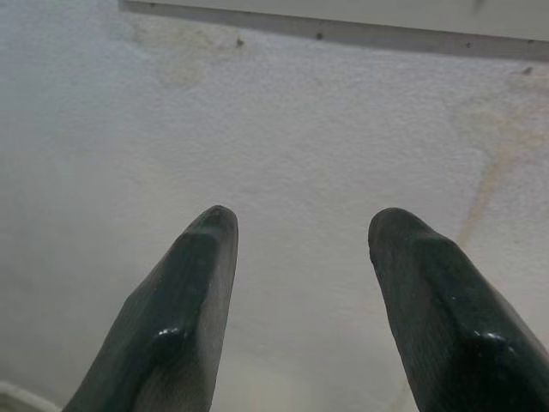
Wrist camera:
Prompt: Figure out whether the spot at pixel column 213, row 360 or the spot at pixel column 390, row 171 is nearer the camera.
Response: spot at pixel column 213, row 360

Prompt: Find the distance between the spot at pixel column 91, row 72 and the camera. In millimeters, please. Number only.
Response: 279

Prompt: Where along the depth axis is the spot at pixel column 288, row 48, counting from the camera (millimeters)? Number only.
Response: 216

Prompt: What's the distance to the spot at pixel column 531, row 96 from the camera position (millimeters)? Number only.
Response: 185

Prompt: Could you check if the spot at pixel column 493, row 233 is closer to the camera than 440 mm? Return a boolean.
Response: true

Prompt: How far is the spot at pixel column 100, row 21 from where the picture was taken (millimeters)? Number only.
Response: 254

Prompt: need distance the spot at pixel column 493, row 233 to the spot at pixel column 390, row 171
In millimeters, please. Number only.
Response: 79

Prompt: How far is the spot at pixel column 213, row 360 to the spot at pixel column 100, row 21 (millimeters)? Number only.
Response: 274

